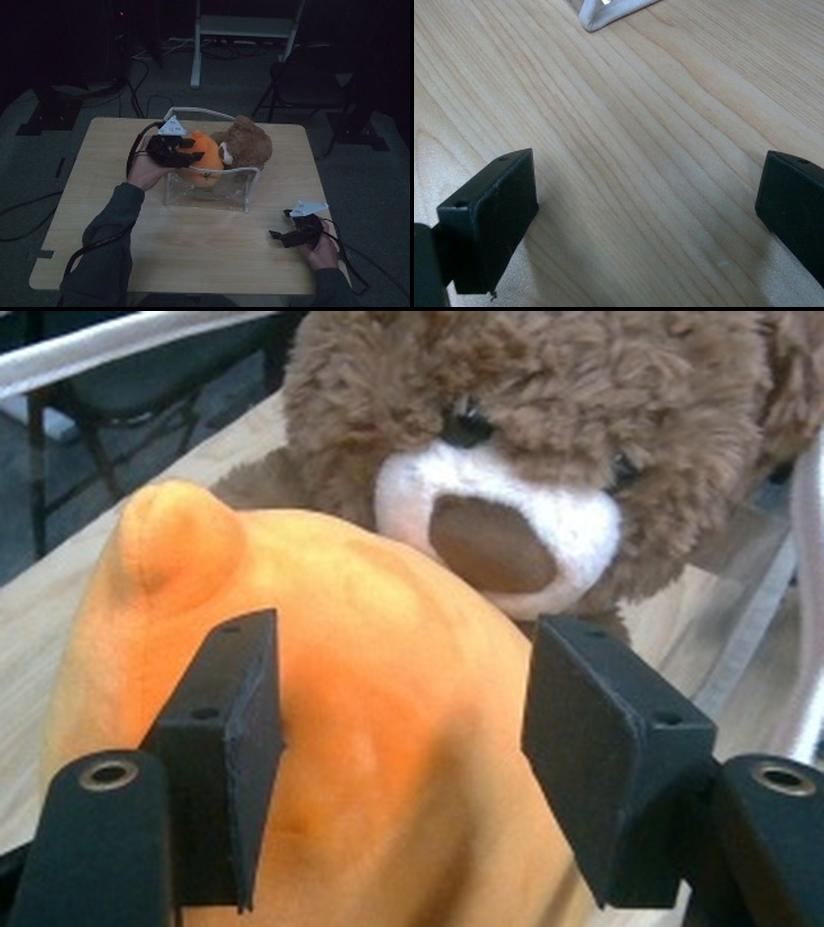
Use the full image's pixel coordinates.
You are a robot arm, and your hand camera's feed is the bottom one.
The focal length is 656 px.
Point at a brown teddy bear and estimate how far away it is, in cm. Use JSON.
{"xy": [567, 421], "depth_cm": 14.2}
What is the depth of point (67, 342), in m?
0.18
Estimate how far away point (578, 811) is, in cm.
8.9
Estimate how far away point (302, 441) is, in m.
0.18
